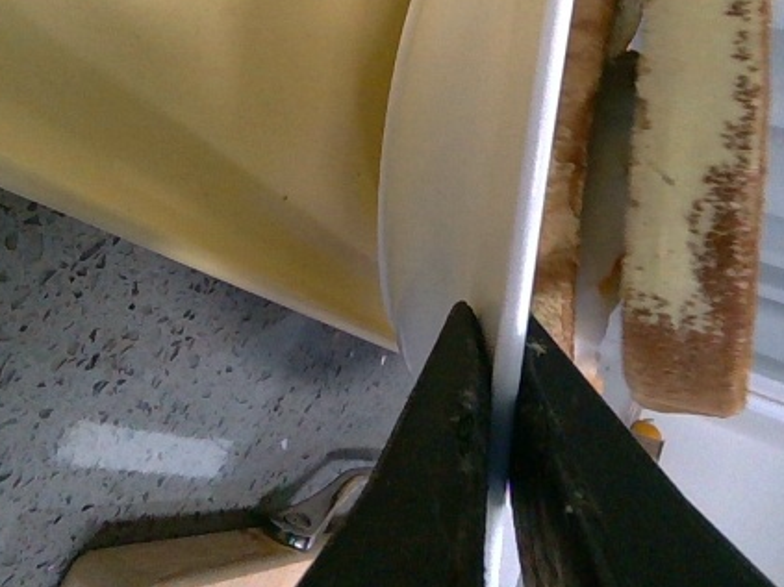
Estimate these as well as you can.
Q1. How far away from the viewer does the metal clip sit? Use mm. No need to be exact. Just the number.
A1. 180

